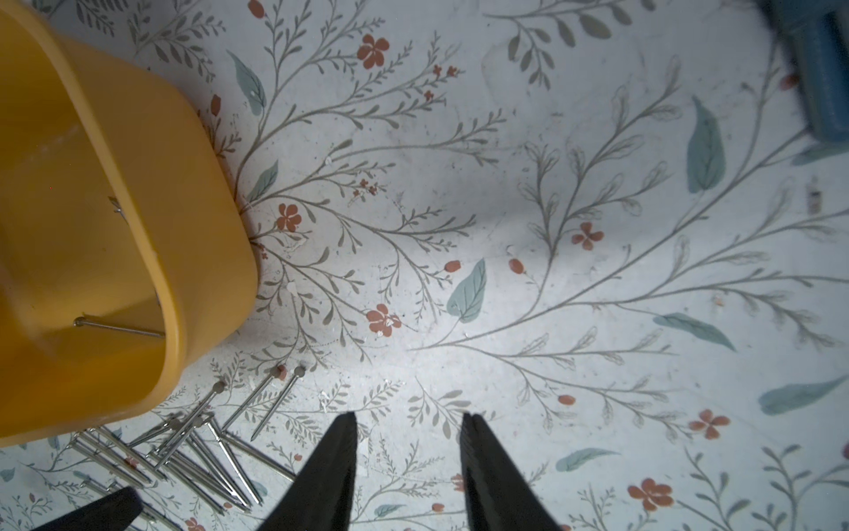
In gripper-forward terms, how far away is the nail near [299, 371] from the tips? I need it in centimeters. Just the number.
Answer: 7.5
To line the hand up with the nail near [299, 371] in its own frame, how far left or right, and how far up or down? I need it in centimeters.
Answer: 7.2 left / 5.4 down
